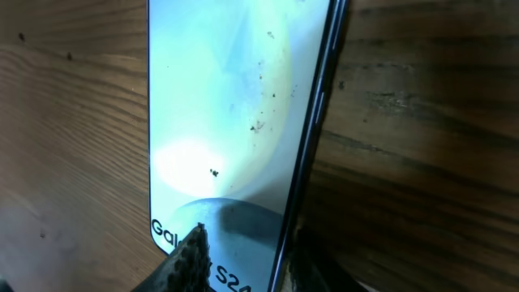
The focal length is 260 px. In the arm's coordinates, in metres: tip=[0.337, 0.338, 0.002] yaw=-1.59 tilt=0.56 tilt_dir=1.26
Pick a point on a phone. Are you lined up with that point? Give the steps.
Phone: pixel (242, 53)
Spot straight below the gripper: (257, 240)
Gap right in the image ≈ -0.006 m
Gap up in the image ≈ 0.064 m
Image right, in the arm's axes = (cos(yaw), sin(yaw)) = (cos(-1.59), sin(-1.59)) = (-0.019, -1.000)
Image up, in the arm's axes = (-sin(yaw), cos(yaw)) = (1.000, -0.019)
Move = gap right * image right + gap up * image up = -0.006 * (-0.019, -1.000) + 0.064 * (1.000, -0.019) = (0.064, 0.005) m
Target = tip + move = (0.337, 0.338) + (0.064, 0.005) = (0.401, 0.343) m
Length of the move = sqrt(0.064^2 + 0.005^2) = 0.064 m
Lined up (within 0.02 m)? 0.064 >= 0.02, so no
